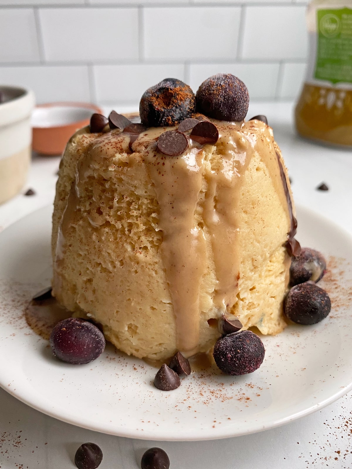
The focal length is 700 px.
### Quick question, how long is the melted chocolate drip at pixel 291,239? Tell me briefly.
3.3 centimeters.

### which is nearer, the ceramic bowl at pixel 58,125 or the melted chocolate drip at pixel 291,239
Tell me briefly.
The melted chocolate drip, I think.

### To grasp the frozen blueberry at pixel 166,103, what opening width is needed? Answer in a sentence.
That'd be about 1.7 centimeters.

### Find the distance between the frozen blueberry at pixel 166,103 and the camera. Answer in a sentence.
That's 20.4 centimeters.

